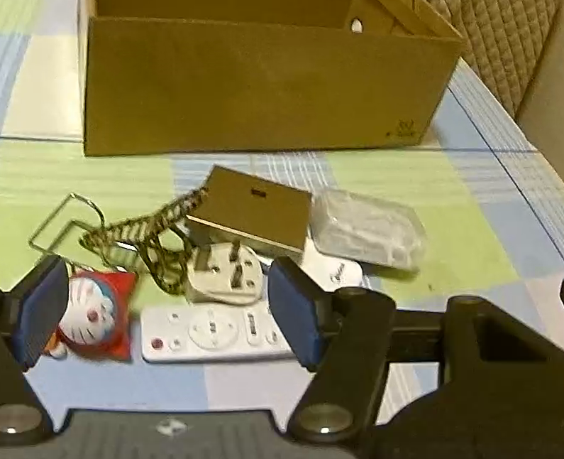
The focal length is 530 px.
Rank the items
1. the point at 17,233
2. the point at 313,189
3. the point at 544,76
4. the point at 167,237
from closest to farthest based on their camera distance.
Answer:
the point at 17,233 < the point at 167,237 < the point at 313,189 < the point at 544,76

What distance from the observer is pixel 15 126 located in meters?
0.409

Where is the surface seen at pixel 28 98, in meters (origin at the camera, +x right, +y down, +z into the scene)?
(-0.232, -0.117, 0.436)

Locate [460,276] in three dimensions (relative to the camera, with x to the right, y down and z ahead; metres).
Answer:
(0.153, 0.044, 0.435)

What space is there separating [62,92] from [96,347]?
0.275m

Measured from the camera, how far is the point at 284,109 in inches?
17.17

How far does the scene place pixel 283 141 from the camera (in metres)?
0.468

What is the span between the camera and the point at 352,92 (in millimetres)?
446

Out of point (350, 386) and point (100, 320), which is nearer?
point (350, 386)

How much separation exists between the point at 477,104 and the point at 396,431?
25.64 inches

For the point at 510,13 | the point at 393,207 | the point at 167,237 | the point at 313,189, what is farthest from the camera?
the point at 510,13

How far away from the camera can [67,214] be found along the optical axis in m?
0.367

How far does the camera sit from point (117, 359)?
1.007ft

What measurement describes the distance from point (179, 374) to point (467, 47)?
88.7 centimetres

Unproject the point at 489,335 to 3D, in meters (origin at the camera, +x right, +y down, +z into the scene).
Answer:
(0.040, 0.021, 0.095)

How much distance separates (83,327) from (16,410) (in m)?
0.228

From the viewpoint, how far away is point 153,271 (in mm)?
350

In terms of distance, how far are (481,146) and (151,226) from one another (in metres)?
0.397

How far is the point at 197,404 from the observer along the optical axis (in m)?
0.305

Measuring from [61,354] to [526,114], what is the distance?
46.44 inches

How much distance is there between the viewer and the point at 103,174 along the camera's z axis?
0.404m

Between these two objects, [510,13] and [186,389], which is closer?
[186,389]

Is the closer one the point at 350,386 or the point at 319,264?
the point at 350,386
